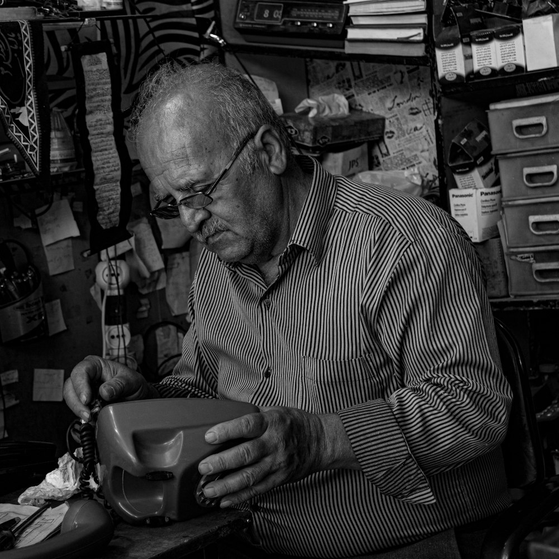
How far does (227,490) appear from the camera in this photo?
1.14 m

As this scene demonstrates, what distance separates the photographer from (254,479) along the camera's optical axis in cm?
115

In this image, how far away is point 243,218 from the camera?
1.43m

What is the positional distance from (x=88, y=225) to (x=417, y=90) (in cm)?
139

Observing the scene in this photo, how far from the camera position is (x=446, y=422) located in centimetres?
128

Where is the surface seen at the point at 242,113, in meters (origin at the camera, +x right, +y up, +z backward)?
(-0.07, 0.33, -1.42)

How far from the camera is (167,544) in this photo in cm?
109

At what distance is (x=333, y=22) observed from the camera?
251 centimetres

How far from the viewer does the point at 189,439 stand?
3.81ft

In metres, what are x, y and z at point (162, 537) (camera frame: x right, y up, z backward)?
(-0.19, -0.41, -1.13)

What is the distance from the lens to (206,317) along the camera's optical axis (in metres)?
1.72

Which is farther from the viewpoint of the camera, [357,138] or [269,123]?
[357,138]

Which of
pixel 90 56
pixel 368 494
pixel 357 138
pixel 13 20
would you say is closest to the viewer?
pixel 368 494

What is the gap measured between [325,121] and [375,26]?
431mm

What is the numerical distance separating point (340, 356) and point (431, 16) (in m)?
1.38

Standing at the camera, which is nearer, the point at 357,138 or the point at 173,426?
the point at 173,426

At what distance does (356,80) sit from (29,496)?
7.27 ft

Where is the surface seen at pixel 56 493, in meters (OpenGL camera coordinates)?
(-0.42, -0.40, -1.33)

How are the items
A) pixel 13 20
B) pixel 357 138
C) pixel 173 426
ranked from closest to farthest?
1. pixel 173 426
2. pixel 13 20
3. pixel 357 138

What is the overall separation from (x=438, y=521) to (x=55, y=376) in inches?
64.0

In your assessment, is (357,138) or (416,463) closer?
(416,463)

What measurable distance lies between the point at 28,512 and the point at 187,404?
1.23ft

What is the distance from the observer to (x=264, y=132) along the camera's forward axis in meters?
1.44
